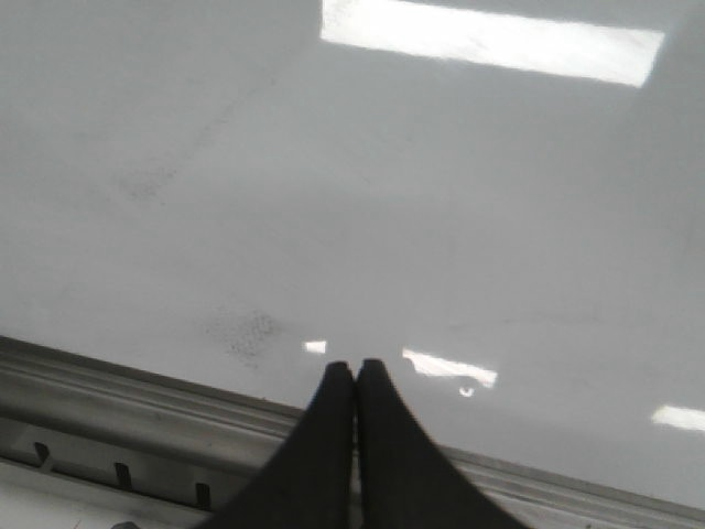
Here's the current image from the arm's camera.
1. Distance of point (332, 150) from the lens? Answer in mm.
It's roughly 159 mm from the lens.
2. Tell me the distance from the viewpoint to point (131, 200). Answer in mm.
160 mm or so.
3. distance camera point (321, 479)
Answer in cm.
Somewhere near 7.7 cm.
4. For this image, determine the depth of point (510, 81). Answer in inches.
Maybe 6.3 in.
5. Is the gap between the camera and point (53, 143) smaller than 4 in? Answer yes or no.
no
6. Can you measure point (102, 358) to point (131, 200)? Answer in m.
Approximately 0.046 m.
